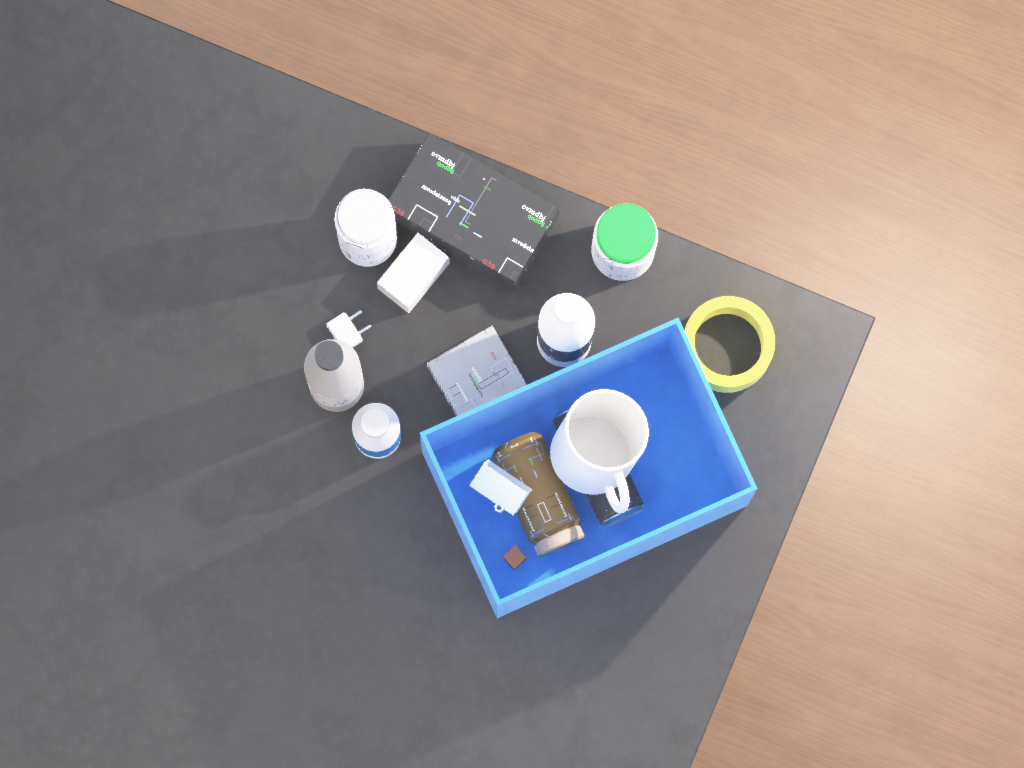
What is the distance between the camera and the bottle at (565, 329)? (in metres) Answer in a sentence. The bottle at (565, 329) sits 4.27 meters from the camera.
What's the distance from my viewpoint to the jar at (366, 227)? (in metres) Answer in a sentence. From the lens, the jar at (366, 227) is about 4.32 meters away.
What's the depth to the block at (514, 557)? (in metres) Answer in a sentence. From the lens, the block at (514, 557) is about 4.39 meters away.
The jar at (366, 227) is how far from the point at (536, 598)? (in metres) Answer in a sentence. A string stretched from the point at (536, 598) to the jar at (366, 227) would measure 0.44 meters.
Seen from the camera, which is farther off, the point at (536, 598) or the point at (939, 121)? Answer in a sentence. As for the point at (536, 598) and the point at (939, 121), the farther away is the point at (939, 121).
Along the viewing direction, how far away is the point at (735, 551)? (in metres) Answer in a sentence. The picture puts the point at (735, 551) at a depth of 4.42 meters.
